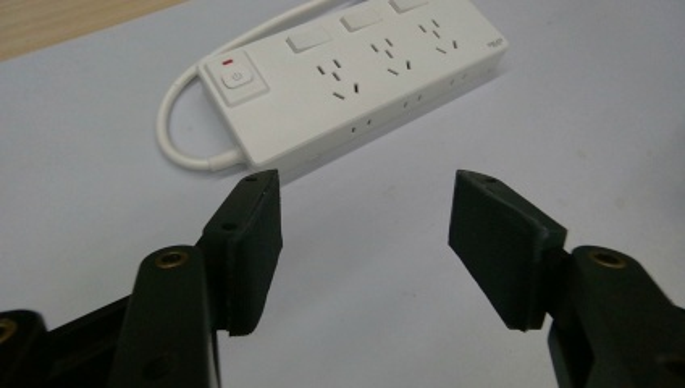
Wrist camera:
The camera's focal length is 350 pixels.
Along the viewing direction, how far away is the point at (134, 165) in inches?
8.6 inches

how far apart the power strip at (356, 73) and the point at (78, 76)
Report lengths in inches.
7.5 inches

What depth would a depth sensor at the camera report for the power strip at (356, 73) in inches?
9.2 inches

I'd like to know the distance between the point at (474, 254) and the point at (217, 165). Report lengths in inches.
6.6 inches

